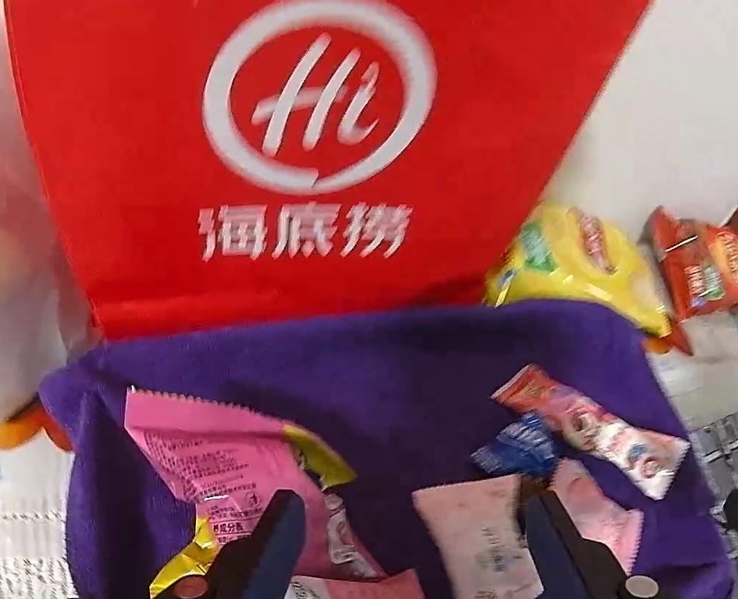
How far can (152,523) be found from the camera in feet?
0.576

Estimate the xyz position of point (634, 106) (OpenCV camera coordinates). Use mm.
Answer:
(218, -179, 311)

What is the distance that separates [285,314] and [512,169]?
0.445 feet

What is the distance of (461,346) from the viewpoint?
0.883 feet

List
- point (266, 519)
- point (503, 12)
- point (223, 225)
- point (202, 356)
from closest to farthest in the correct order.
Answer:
point (266, 519) → point (503, 12) → point (223, 225) → point (202, 356)

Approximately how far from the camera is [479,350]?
10.74 inches

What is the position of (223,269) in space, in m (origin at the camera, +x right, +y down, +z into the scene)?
(-0.070, -0.016, 0.209)

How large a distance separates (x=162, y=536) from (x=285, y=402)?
0.097 m

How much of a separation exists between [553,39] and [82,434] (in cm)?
25.9

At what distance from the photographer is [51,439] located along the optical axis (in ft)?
0.652

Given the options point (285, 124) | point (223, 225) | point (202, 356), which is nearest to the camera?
point (285, 124)

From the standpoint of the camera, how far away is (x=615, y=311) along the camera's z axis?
287 millimetres

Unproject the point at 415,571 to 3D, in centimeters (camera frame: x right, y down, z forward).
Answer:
(2.0, 12.4, 17.8)

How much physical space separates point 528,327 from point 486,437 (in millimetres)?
80

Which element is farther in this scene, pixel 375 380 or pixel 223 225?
pixel 375 380

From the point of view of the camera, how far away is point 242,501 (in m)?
0.137

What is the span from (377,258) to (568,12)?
14.5 centimetres

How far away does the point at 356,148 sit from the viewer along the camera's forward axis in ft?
0.575

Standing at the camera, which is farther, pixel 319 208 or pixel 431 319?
pixel 431 319

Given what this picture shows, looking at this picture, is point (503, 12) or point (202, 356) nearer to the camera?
point (503, 12)

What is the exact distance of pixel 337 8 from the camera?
0.415ft

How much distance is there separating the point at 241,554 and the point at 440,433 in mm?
173

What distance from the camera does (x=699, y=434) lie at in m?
0.265
